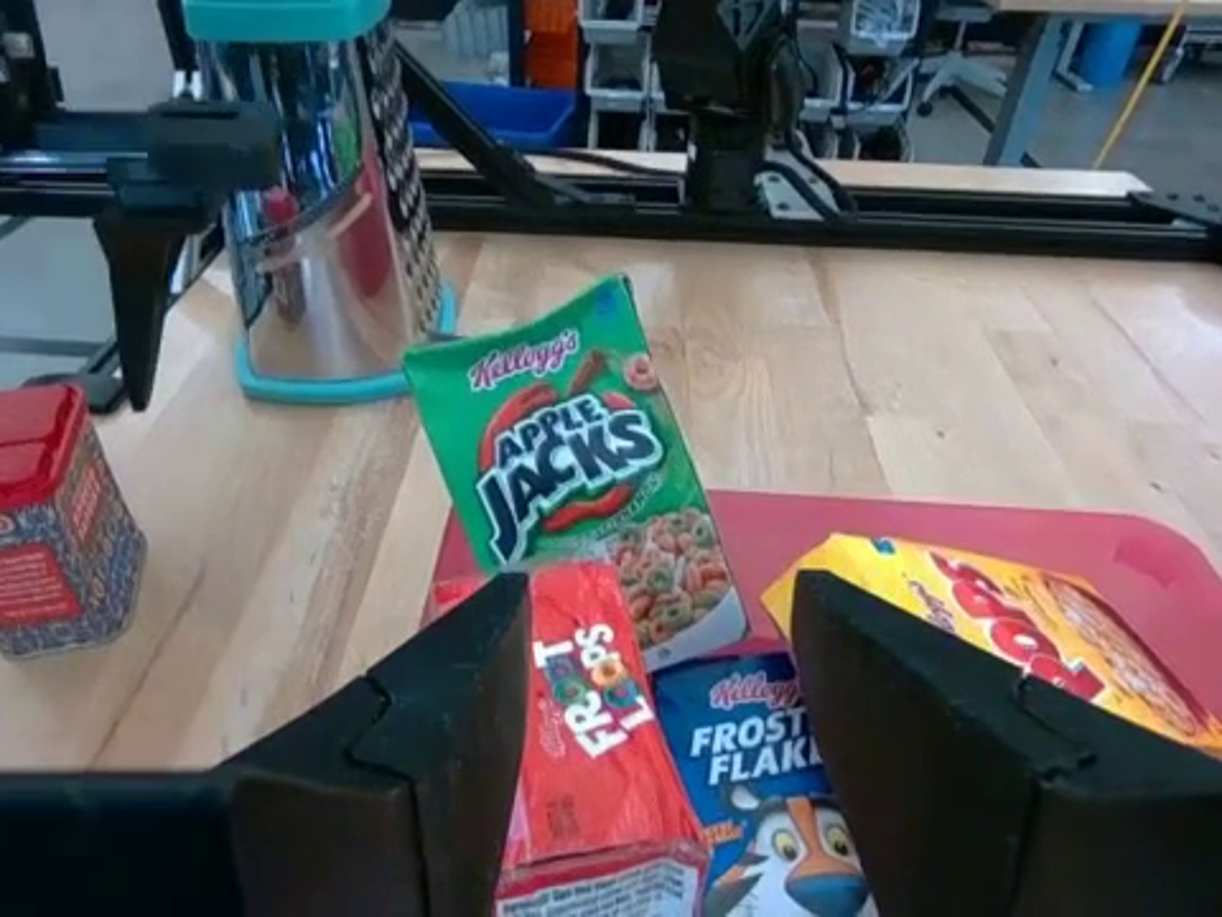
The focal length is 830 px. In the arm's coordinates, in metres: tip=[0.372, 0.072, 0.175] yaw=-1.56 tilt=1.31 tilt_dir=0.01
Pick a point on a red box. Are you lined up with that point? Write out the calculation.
Red box: pixel (607, 849)
Going straight down, the gripper lands at: (641, 834)
Error right in the picture ≈ -0.006 m
Error up in the picture ≈ -0.002 m
Picture right, in the arm's axes = (cos(yaw), sin(yaw)) = (cos(-1.56), sin(-1.56)) = (0.011, -1.000)
Picture up, in the arm's axes = (-sin(yaw), cos(yaw)) = (1.000, 0.011)
Move = error right × picture right + error up × picture up = -0.006 × (0.011, -1.000) + (-0.002) × (1.000, 0.011) = (-0.002, 0.006) m
Goal = tip + move = (0.372, 0.072) + (-0.002, 0.006) = (0.370, 0.078) m
Length of the move = √((-0.002)² + 0.006²) = 0.006 m
Lined up (within 0.02 m)? 0.006 < 0.02, so yes
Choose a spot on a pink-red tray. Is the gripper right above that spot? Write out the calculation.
Pink-red tray: pixel (1131, 556)
Going straight down, the gripper lands at: (641, 834)
Error right in the picture ≈ 0.181 m
Error up in the picture ≈ 0.136 m
Picture right, in the arm's axes = (cos(yaw), sin(yaw)) = (cos(-1.56), sin(-1.56)) = (0.011, -1.000)
Picture up, in the arm's axes = (-sin(yaw), cos(yaw)) = (1.000, 0.011)
Move = error right × picture right + error up × picture up = 0.181 × (0.011, -1.000) + 0.136 × (1.000, 0.011) = (0.138, -0.180) m
Goal = tip + move = (0.372, 0.072) + (0.138, -0.180) = (0.510, -0.108) m
Length of the move = √(0.138² + (-0.180)²) = 0.227 m
Lined up (within 0.02 m)? 0.227 ≥ 0.02, so no
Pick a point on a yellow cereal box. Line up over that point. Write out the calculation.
Yellow cereal box: pixel (1019, 610)
Going straight down, the gripper lands at: (641, 834)
Error right in the picture ≈ 0.122 m
Error up in the picture ≈ 0.099 m
Picture right, in the arm's axes = (cos(yaw), sin(yaw)) = (cos(-1.56), sin(-1.56)) = (0.011, -1.000)
Picture up, in the arm's axes = (-sin(yaw), cos(yaw)) = (1.000, 0.011)
Move = error right × picture right + error up × picture up = 0.122 × (0.011, -1.000) + 0.099 × (1.000, 0.011) = (0.100, -0.121) m
Goal = tip + move = (0.372, 0.072) + (0.100, -0.121) = (0.472, -0.049) m
Length of the move = √(0.100² + (-0.121)²) = 0.157 m
Lined up already (within 0.02 m)? 0.157 ≥ 0.02, so no
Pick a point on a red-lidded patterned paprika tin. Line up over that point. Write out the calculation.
Red-lidded patterned paprika tin: pixel (11, 497)
Going straight down, the gripper lands at: (641, 834)
Error right in the picture ≈ -0.198 m
Error up in the picture ≈ 0.133 m
Picture right, in the arm's axes = (cos(yaw), sin(yaw)) = (cos(-1.56), sin(-1.56)) = (0.011, -1.000)
Picture up, in the arm's axes = (-sin(yaw), cos(yaw)) = (1.000, 0.011)
Move = error right × picture right + error up × picture up = -0.198 × (0.011, -1.000) + 0.133 × (1.000, 0.011) = (0.131, 0.199) m
Goal = tip + move = (0.372, 0.072) + (0.131, 0.199) = (0.503, 0.271) m
Length of the move = √(0.131² + 0.199²) = 0.238 m
Lined up already (within 0.02 m)? 0.238 ≥ 0.02, so no
